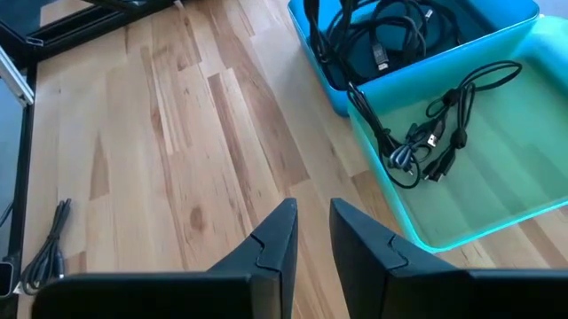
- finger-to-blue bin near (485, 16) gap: 44.7 cm.
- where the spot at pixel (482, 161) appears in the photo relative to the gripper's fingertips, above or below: Above.
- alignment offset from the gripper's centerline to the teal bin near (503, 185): 22.7 cm right, 8.2 cm down.
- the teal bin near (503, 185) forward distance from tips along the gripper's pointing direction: 19.1 cm.
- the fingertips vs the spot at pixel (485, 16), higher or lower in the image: Lower.
